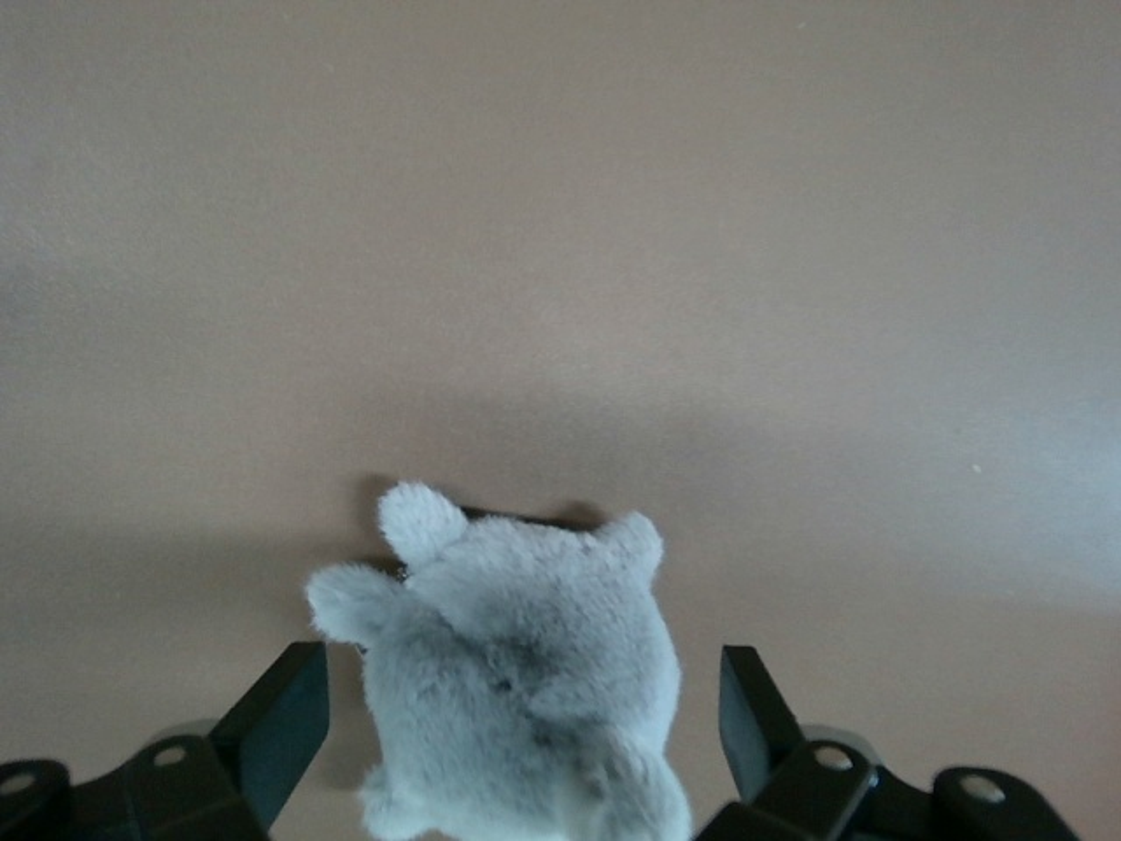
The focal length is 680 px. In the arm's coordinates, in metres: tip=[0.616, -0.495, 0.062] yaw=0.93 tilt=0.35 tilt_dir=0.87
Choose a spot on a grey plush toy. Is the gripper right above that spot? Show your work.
Grey plush toy: at (517, 666)
Where the gripper would land: (515, 672)
Error right in the image ≈ 0.001 m
Error up in the image ≈ 0.001 m
Image right, in the arm's axes = (cos(yaw), sin(yaw)) = (cos(0.93), sin(0.93)) = (0.598, 0.802)
Image up, in the arm's axes = (-sin(yaw), cos(yaw)) = (-0.802, 0.598)
Move = error right × image right + error up × image up = 0.001 × (0.598, 0.802) + 0.001 × (-0.802, 0.598) = (0.000, 0.001) m
Goal = tip + move = (0.616, -0.495) + (0.000, 0.001) = (0.616, -0.494) m
Length of the move = √(0.000² + 0.001²) = 0.001 m
Lined up (within 0.02 m)? 0.001 < 0.02, so yes
